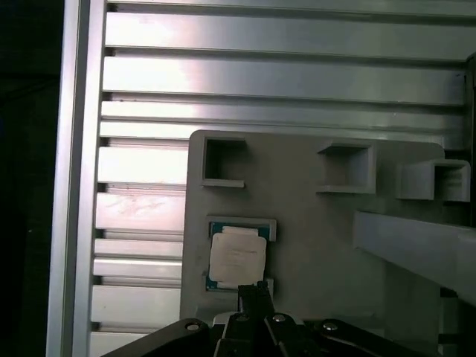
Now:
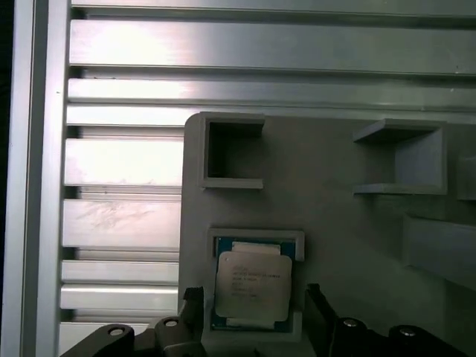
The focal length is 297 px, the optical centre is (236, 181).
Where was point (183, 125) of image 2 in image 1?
[188, 138]
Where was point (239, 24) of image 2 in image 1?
[232, 61]
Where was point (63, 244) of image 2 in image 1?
[96, 226]
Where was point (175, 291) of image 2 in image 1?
[179, 263]
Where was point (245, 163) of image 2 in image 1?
[233, 168]
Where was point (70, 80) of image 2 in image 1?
[103, 102]
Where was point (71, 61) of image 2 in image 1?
[103, 88]
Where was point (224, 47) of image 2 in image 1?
[220, 79]
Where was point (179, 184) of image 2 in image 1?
[184, 183]
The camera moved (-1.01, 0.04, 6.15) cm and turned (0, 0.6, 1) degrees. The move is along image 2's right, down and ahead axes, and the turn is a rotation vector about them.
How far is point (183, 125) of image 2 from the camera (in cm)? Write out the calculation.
Same point in image 1: (188, 138)
Lens distortion: small
Without the rotation = (188, 138) rotated by (0, -0.6, -1) degrees = (184, 139)
Disparity in y = 139 − 125 = 14 px
Pixels from centre = 139 − 181 = -42 px
Depth = (focal length × move down − pixels from centre × move ahead) / disparity = (297 × 0.04 − (-42) × 6.15) / 14 = (11.88 − (-258.3)) / 14 = 270.18 / 14 = 19.3 cm
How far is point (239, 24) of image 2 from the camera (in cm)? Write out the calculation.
Same point in image 1: (232, 61)
Lens distortion: small
Without the rotation = (232, 61) rotated by (0, -0.6, -1) degrees = (227, 61)
Disparity in y = 61 − 24 = 37 px
Pixels from centre = 61 − 181 = -120 px
Depth = (focal length × move down − pixels from centre × move ahead) / disparity = (297 × 0.04 − (-120) × 6.15) / 37 = (11.88 − (-738)) / 37 = 749.88 / 37 = 20.3 cm
